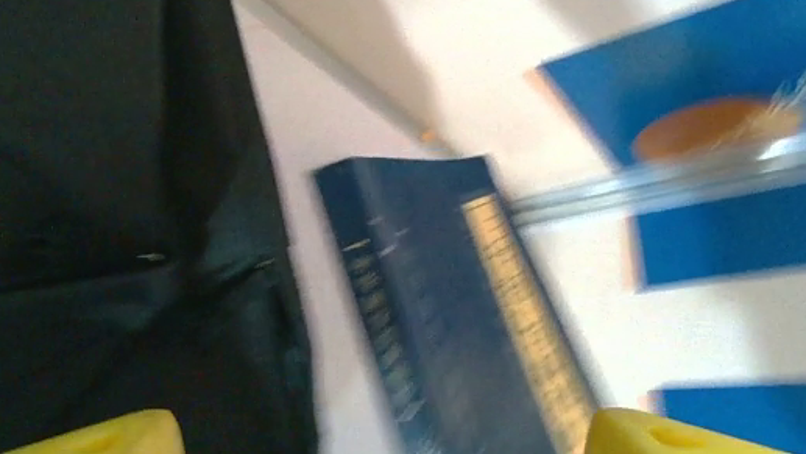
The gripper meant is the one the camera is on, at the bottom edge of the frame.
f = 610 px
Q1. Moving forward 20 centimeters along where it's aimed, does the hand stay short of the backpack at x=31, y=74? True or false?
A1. False

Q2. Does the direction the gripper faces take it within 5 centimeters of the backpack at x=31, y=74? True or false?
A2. False

